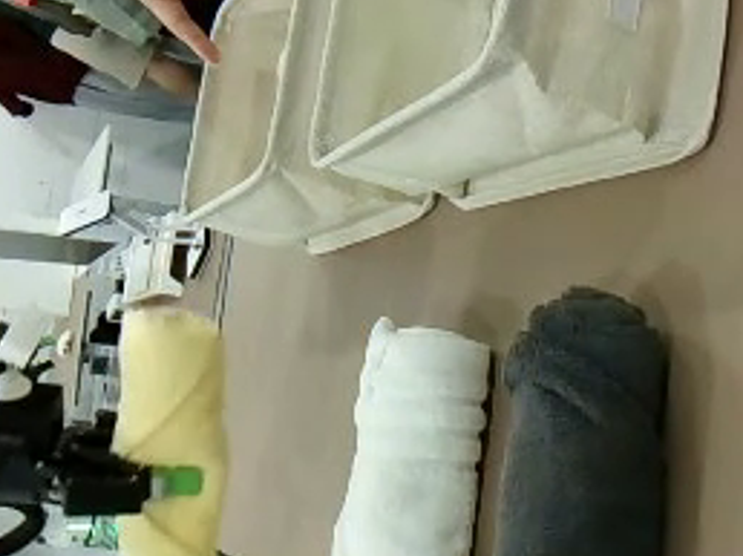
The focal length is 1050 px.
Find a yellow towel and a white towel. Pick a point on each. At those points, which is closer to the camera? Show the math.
Yellow towel: pixel (168, 424), depth ≈ 72.7 cm
White towel: pixel (410, 505), depth ≈ 62.4 cm
Depths: 62.4 < 72.7
Closer: white towel
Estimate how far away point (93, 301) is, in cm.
316.9
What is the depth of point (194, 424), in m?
0.739
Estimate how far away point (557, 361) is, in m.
0.488
